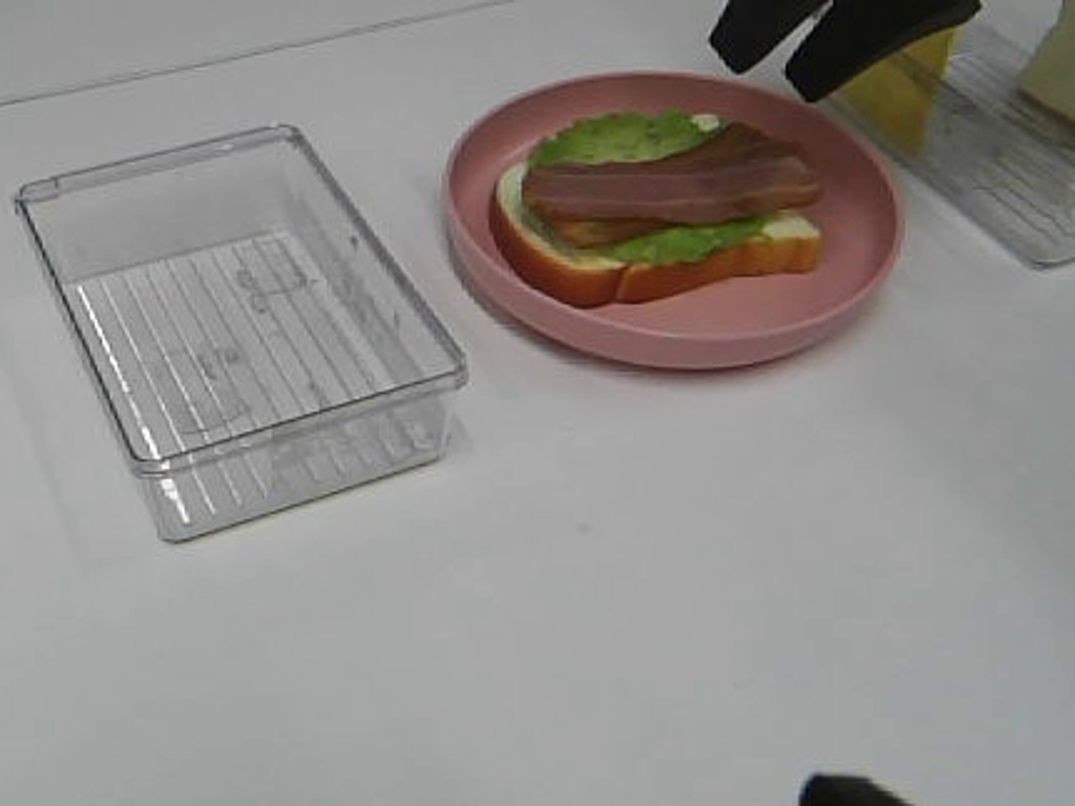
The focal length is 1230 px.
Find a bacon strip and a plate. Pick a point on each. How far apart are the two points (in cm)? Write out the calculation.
Bacon strip: pixel (742, 173), depth ≈ 56.9 cm
Plate: pixel (737, 323), depth ≈ 55.0 cm
Gap across the image ≈ 7.2 cm
Depth gap = 56.9 - 55.0 = 1.9 cm
Distance = √(gap across the image² + depth gap²) = √(7.2² + 1.9²) = 7.4 cm
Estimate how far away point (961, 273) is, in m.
0.58
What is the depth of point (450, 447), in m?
0.51
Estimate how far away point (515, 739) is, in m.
0.41
